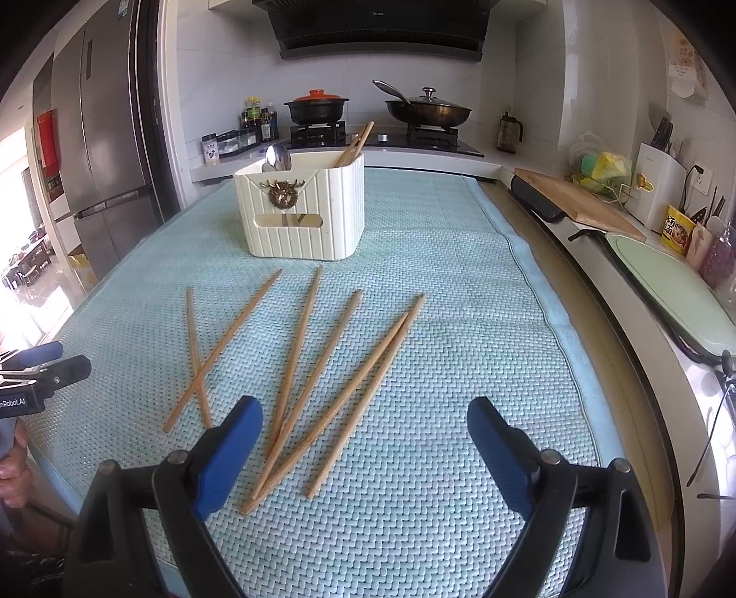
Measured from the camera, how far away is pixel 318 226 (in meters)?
0.341

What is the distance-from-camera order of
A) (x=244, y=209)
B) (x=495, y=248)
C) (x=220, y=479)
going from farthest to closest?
(x=495, y=248) > (x=244, y=209) > (x=220, y=479)

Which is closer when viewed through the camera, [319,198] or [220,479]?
[220,479]

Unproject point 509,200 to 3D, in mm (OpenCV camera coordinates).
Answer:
(374, -302, 610)

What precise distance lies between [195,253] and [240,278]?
0.149 metres

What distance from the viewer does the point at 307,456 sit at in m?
0.184

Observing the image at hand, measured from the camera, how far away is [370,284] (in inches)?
12.93

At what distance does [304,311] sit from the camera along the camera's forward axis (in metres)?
0.287

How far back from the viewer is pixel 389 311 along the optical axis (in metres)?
0.301

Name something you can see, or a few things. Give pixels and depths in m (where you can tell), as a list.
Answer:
- green tray (671, 284)
- red-lidded pot (317, 106): 0.813 m
- fridge (96, 151)
- pan (425, 111): 0.747 m
- cutting board (579, 203): 0.406 m

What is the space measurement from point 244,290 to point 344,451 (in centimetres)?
23.3

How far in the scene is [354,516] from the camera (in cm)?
15.1

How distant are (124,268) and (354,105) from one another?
47.06 inches

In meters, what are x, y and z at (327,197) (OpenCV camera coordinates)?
(-0.043, -0.143, 0.309)

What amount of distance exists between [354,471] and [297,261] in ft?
0.922

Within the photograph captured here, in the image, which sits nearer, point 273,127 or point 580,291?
point 580,291

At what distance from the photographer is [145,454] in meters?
0.165

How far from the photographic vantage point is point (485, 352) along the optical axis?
0.251m
